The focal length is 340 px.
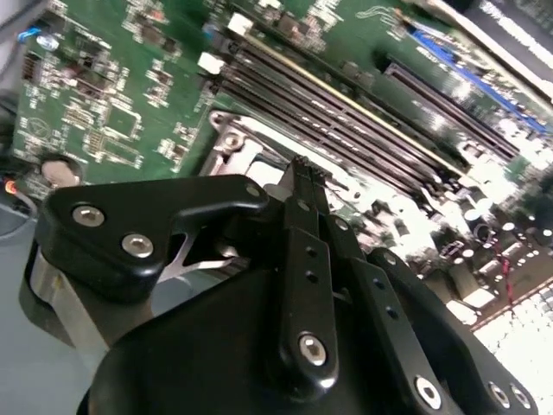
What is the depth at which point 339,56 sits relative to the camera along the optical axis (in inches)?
6.50

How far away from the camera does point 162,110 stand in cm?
18.3

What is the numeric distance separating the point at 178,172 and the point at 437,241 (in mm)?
174

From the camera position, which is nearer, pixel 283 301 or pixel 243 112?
pixel 283 301

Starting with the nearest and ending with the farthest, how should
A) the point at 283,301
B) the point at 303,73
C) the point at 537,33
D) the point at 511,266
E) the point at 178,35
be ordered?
the point at 283,301
the point at 537,33
the point at 303,73
the point at 178,35
the point at 511,266

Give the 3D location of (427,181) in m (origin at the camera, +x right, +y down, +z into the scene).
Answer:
(0.088, -0.014, 0.199)

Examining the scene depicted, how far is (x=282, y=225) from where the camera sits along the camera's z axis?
104 mm

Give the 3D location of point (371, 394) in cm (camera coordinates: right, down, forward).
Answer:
(1.9, 3.8, 6.8)

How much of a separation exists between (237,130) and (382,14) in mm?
88

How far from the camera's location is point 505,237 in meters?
0.218

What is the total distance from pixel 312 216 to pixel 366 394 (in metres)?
0.060

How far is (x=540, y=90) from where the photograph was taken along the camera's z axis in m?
0.104

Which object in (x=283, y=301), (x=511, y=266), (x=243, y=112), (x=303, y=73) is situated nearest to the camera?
(x=283, y=301)

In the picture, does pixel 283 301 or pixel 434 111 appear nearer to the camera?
pixel 283 301

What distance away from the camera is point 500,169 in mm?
198

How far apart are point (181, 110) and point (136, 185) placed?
10.5cm

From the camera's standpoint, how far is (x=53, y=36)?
0.162 m

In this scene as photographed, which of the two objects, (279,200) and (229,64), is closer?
(279,200)

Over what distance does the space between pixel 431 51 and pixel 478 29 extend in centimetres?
7.1

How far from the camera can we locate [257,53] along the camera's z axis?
0.161 metres

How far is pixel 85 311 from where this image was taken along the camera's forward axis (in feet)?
0.215

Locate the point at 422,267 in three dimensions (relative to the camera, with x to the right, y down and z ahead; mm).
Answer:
(105, 44, 242)

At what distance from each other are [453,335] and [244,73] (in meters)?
0.140
